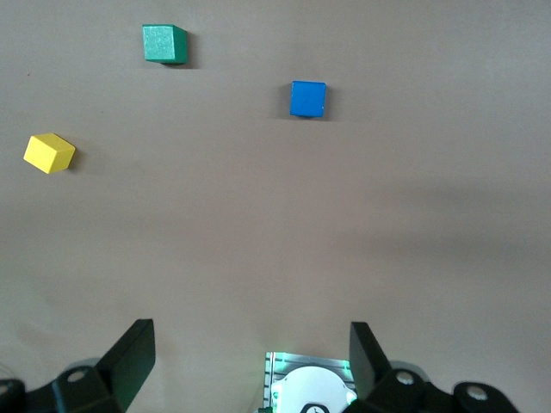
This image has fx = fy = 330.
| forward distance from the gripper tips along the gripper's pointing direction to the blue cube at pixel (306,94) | 36 cm |
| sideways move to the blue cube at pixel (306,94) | right 6 cm |
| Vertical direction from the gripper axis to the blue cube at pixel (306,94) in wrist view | up |
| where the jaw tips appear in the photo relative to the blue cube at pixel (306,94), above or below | below |
